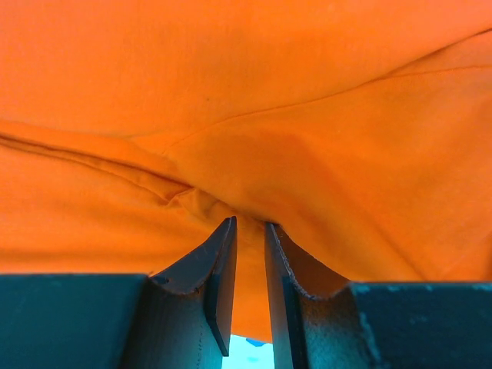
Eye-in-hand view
Operator: Could you tell me how far to the left or right the orange t-shirt located at 332,119 is from the fingers? (in metres) Number only. Positive means right.
Robot: 0.039
Operator: What is the remaining forward travel for the fingers to reach the orange t-shirt located at 332,119? (in metres) Number only.
Robot: 0.034
